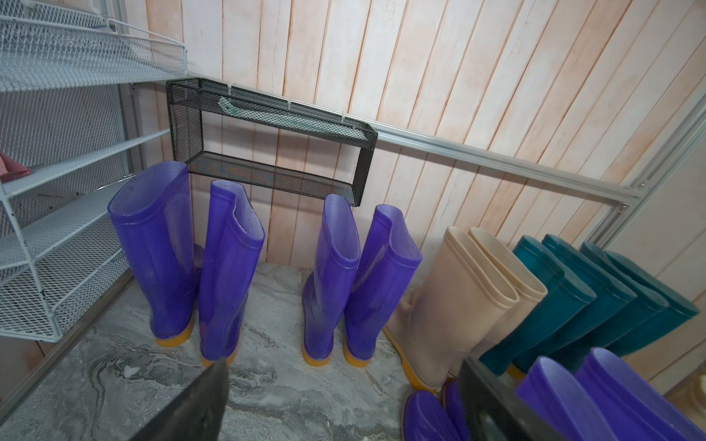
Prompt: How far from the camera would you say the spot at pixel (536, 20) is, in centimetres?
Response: 51.0 centimetres

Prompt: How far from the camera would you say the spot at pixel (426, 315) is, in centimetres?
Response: 44.5 centimetres

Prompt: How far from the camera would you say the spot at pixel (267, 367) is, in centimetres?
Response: 43.9 centimetres

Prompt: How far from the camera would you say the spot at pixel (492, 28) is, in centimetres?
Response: 50.7 centimetres

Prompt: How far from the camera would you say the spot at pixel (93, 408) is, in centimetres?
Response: 33.0 centimetres

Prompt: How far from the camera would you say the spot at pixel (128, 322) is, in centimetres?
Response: 44.1 centimetres

